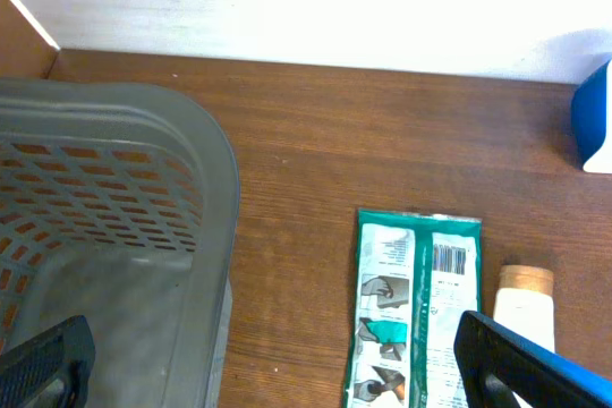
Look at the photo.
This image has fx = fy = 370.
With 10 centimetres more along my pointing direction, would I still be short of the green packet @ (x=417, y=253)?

Yes

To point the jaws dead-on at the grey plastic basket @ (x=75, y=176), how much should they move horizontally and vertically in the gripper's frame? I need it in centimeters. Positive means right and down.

(-15, 3)

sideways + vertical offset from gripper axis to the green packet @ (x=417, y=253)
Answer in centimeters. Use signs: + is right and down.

(16, 16)

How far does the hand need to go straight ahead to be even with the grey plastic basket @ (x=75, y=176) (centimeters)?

18

